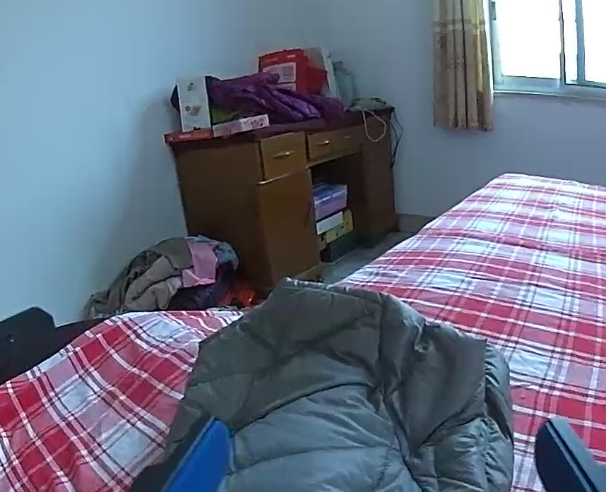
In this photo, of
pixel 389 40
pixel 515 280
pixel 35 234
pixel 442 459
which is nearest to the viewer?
pixel 442 459

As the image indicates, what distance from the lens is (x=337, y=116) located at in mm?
2017

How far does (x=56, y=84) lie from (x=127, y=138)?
44.4 centimetres

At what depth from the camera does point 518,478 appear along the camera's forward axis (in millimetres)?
294

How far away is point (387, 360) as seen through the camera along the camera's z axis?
0.311 metres

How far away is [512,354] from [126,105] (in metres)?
1.870

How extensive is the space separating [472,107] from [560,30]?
2.235 feet

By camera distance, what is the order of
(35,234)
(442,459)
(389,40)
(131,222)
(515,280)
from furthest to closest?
(389,40) → (131,222) → (35,234) → (515,280) → (442,459)

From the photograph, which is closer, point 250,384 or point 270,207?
point 250,384

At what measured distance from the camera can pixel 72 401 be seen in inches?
18.76

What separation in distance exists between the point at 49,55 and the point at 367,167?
1.729 metres

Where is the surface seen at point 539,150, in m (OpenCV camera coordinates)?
(1.227, -0.549, 2.037)

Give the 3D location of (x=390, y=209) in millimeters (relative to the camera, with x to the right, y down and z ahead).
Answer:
(527, -229, 2620)

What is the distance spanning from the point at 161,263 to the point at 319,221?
81.4cm

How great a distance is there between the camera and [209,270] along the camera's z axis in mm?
1793

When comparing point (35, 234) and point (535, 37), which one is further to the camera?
point (535, 37)

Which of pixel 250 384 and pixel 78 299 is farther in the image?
pixel 78 299

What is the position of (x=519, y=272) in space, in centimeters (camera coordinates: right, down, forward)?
(36.8, 3.9, 67.7)

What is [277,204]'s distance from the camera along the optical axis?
1833 millimetres

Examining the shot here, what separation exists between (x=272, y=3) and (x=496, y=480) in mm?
2710

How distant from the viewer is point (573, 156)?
1.926 meters

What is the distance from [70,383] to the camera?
20.16 inches

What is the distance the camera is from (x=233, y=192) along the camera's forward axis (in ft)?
6.096
